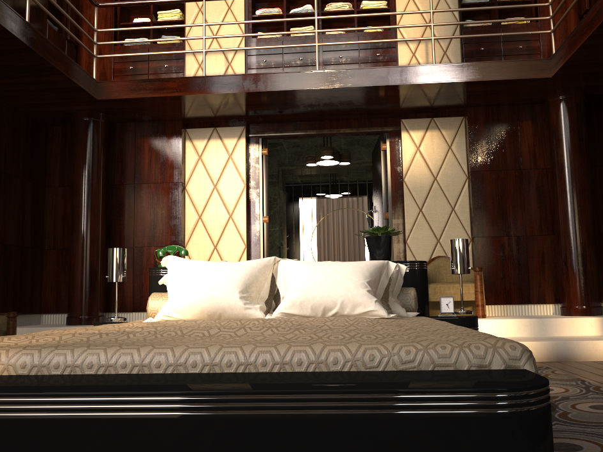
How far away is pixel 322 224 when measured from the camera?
729 centimetres

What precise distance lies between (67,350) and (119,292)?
430 centimetres

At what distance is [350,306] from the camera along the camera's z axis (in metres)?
2.28

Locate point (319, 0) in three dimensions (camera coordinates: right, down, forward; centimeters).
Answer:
(18, -228, 576)

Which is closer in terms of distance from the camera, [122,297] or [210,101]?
[210,101]

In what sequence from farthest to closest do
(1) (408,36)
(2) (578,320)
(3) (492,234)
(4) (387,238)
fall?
(1) (408,36) > (3) (492,234) > (2) (578,320) > (4) (387,238)

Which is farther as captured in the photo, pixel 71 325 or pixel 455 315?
pixel 71 325

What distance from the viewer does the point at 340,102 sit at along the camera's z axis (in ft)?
16.7

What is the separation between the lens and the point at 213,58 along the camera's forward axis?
5651mm

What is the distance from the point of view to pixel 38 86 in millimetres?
4595

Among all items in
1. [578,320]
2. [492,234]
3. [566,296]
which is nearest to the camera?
[578,320]

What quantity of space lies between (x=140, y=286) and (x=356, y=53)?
10.0 feet

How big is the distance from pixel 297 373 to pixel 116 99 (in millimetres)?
4343

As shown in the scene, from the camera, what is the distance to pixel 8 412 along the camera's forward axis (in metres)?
0.95

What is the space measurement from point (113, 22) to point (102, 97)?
138cm

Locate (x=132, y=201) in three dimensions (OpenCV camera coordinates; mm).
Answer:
(-1614, -233, 5449)

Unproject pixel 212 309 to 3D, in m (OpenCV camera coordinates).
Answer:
(-0.37, 0.35, 2.36)

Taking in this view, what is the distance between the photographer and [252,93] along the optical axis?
4838 millimetres

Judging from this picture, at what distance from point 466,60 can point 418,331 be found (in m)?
4.61

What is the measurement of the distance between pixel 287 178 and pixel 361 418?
658cm

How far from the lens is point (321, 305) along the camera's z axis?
2.30 m

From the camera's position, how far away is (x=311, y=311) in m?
2.31

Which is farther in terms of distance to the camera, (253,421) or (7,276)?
(7,276)
